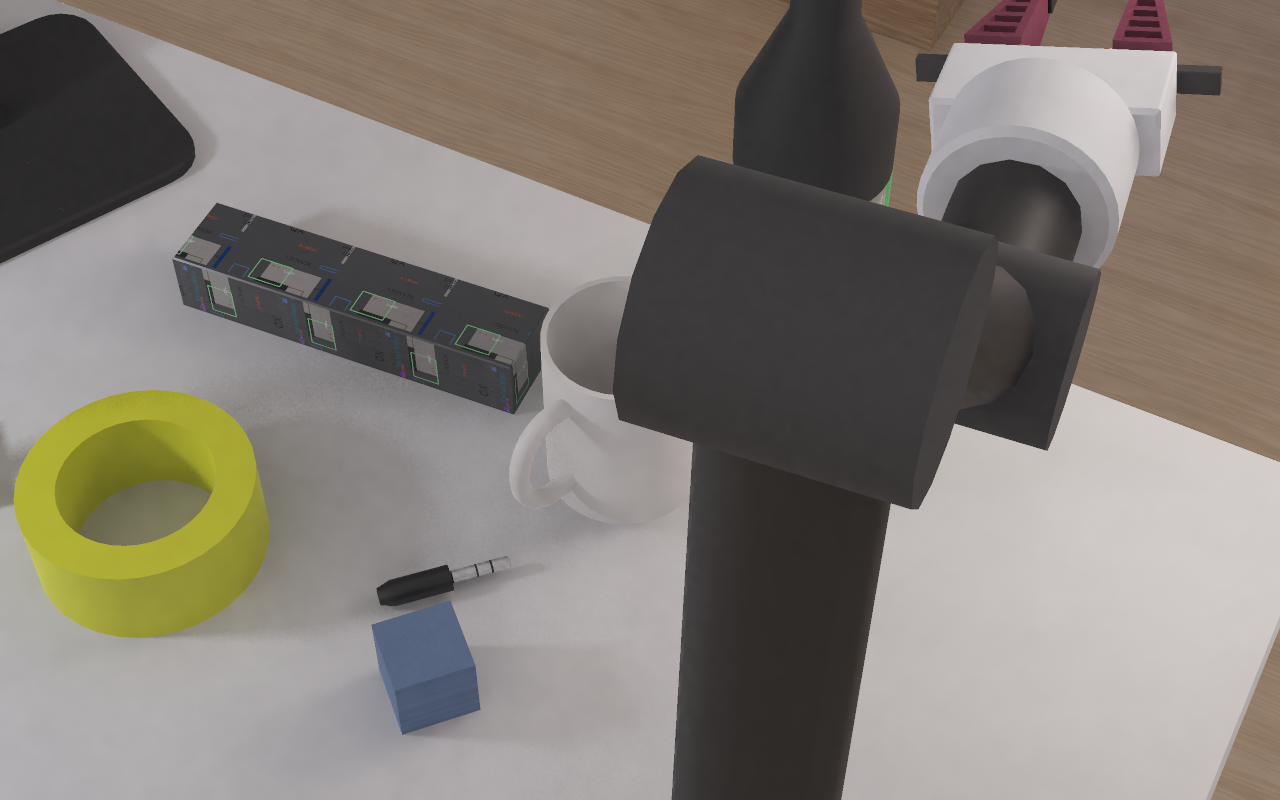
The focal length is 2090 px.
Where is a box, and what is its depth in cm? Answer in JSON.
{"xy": [363, 306], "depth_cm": 108.2}
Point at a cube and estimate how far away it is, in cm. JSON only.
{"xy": [426, 667], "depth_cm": 93.9}
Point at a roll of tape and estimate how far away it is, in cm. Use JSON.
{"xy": [121, 460], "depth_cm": 103.7}
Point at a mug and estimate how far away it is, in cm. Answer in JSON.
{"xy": [588, 426], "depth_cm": 98.4}
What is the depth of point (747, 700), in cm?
52.9
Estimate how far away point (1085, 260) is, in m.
0.750
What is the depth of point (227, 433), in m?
1.013
